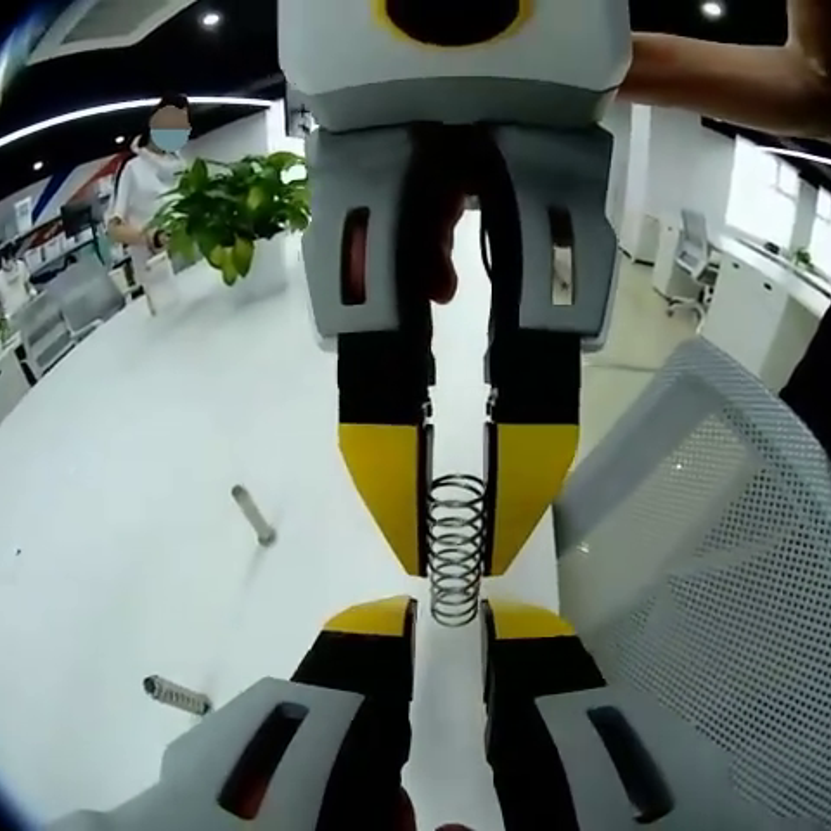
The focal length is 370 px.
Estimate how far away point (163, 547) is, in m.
0.227
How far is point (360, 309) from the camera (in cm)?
8.3
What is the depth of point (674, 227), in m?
2.313
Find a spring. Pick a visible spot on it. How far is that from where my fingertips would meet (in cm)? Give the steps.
Where the fingertips would meet: at (465, 603), depth ≈ 11.6 cm
Spring: at (457, 528), depth ≈ 10.1 cm
Ahead = object depth − fingertip depth = 10.1 − 11.6 = -1.5 cm
Right of the fingertips ≈ -0.3 cm
Down from the fingertips ≈ -3.1 cm
Distance = √(ahead² + right² + down²) = √((-1.5)² + (-0.3)² + (-3.1)²) = 3.5 cm
